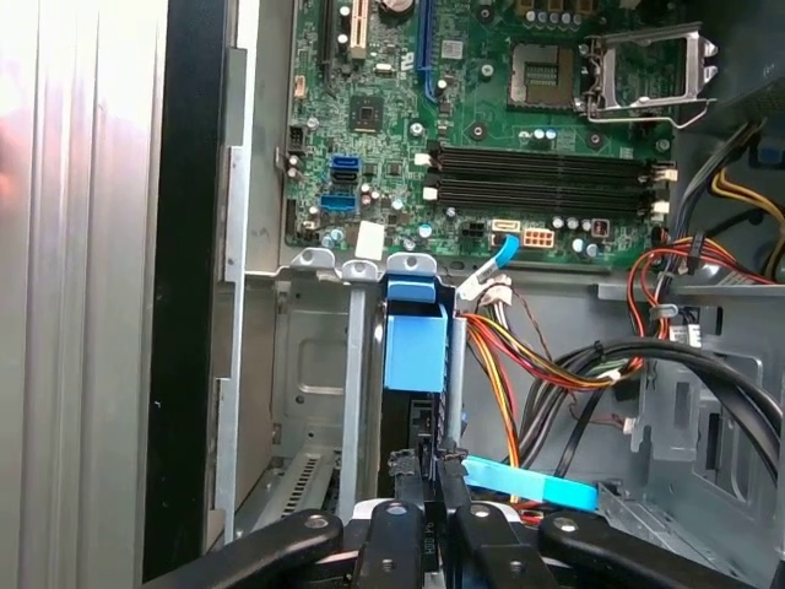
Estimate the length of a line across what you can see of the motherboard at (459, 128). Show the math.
True size ≈ 24.5 cm
Opposite edges: (291, 122), (672, 136)
Apparent size = √((672 - 291)² + (136 - 122)²) = 381 px
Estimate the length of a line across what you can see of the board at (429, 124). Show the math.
True size ≈ 24.3 cm
Opposite edges: (292, 117), (669, 138)
Apparent size = √((669 - 292)² + (138 - 117)²) = 378 px
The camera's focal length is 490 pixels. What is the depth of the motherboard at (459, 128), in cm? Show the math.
Depth = focal length · true size / apparent size = 490 · 24.5 / 381 = 31.5 cm
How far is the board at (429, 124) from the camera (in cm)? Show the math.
Depth = focal length · true size / apparent size = 490 · 24.3 / 378 = 31.5 cm
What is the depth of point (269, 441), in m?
0.307
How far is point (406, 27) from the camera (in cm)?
31.1
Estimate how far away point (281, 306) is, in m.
0.326
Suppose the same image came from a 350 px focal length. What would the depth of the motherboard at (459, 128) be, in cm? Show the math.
Depth = focal length · true size / apparent size = 350 · 24.5 / 381 = 22.5 cm
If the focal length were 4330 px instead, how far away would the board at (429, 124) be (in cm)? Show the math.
Depth = focal length · true size / apparent size = 4330 · 24.3 / 378 = 278.4 cm
